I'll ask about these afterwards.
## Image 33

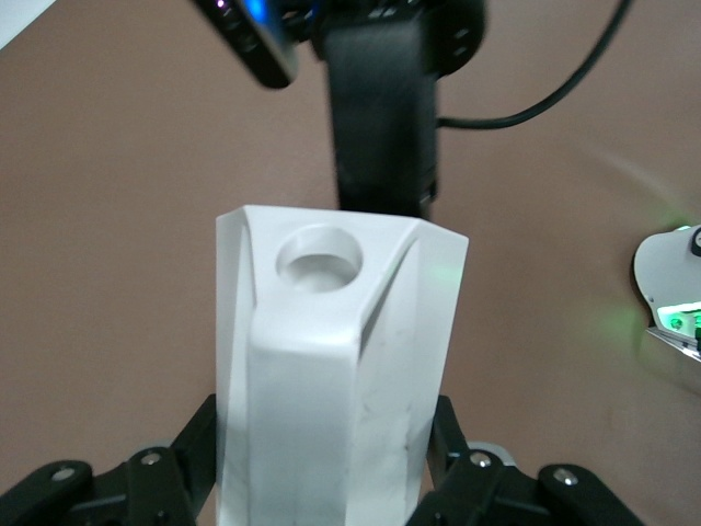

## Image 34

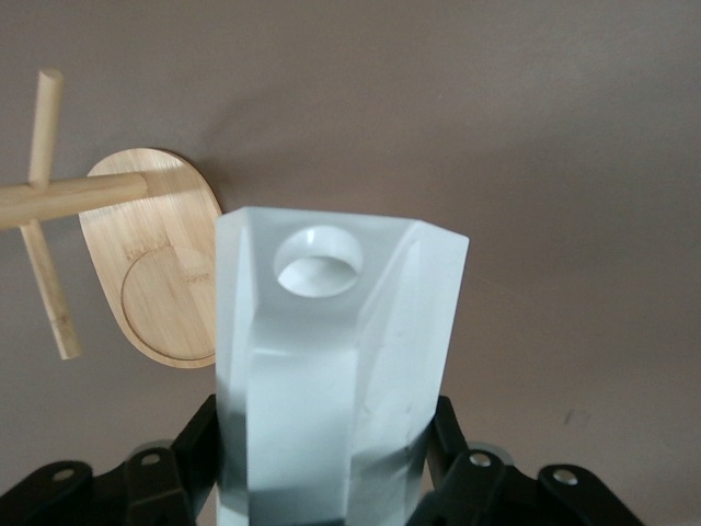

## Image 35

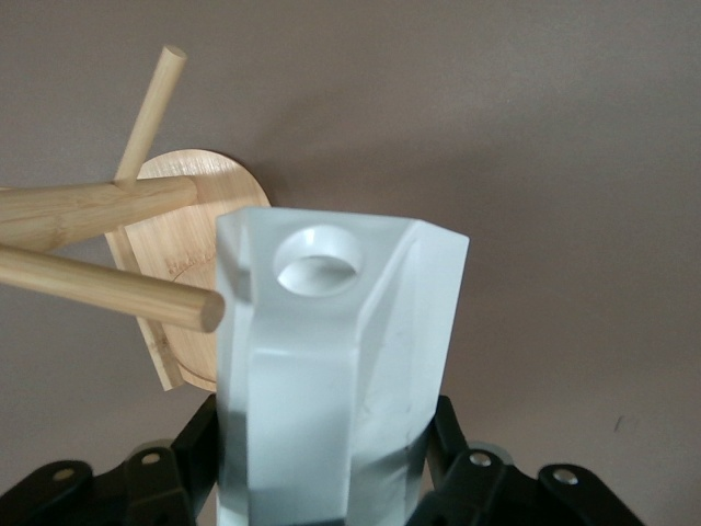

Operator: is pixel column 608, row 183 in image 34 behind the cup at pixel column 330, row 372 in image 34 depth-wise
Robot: yes
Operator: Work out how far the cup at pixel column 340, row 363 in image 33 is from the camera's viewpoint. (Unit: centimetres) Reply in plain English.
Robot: The camera is 10 cm from the cup at pixel column 340, row 363 in image 33.
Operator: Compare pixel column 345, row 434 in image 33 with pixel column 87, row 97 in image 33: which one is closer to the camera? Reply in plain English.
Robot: Pixel column 345, row 434 in image 33 is closer.
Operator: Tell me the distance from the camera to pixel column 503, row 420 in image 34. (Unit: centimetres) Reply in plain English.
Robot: Pixel column 503, row 420 in image 34 sits about 46 cm away.
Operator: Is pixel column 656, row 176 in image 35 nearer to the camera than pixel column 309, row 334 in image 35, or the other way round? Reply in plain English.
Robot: Pixel column 309, row 334 in image 35 is closer to the camera.
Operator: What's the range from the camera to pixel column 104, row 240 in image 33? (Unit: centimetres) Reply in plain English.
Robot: Maybe 51 cm.
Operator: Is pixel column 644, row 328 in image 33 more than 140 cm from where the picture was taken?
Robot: no
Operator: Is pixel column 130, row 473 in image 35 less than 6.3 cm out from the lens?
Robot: no
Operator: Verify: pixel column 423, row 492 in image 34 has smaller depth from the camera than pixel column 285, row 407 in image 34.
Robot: no
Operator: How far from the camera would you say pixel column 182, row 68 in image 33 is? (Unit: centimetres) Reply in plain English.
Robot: Its depth is about 60 cm.
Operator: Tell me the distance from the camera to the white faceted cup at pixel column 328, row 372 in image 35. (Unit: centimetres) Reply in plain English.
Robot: About 9 cm from the camera.
